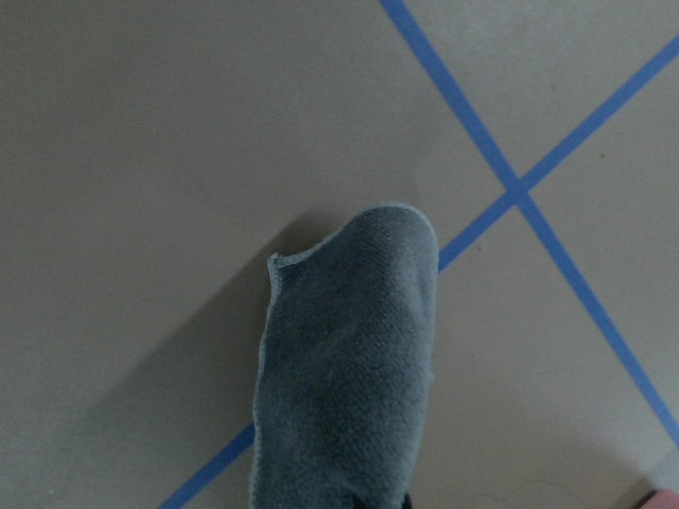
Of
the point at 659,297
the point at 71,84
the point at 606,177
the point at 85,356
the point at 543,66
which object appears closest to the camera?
the point at 71,84

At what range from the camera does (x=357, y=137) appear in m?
0.253

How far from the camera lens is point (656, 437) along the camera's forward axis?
37.1 centimetres

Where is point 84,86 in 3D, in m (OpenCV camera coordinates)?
(-0.112, -0.073, 0.214)

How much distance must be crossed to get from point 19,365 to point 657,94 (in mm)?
384

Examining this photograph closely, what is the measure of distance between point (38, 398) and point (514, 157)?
281 millimetres

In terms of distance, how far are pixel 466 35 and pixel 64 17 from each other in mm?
190

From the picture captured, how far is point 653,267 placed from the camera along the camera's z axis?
33.1 centimetres

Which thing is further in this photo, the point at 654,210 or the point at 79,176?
the point at 654,210

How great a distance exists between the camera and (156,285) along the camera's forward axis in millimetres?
243

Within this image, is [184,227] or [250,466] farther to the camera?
[250,466]

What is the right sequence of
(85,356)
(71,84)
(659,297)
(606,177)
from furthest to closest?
(659,297) → (606,177) → (85,356) → (71,84)

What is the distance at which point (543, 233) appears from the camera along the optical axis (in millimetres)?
298

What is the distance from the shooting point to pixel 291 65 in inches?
9.30

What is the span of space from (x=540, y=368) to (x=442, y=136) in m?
0.169

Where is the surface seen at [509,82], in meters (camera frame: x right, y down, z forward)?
(0.093, -0.094, 0.270)

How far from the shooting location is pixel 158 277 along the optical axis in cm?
24.2

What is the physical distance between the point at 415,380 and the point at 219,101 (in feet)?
0.508

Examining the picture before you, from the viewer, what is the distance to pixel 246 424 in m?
0.274

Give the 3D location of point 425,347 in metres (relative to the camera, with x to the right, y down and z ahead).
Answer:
(0.031, 0.035, 0.181)

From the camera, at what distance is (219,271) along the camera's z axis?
0.819 feet

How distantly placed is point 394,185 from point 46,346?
191mm

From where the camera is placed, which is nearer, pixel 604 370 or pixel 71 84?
pixel 71 84
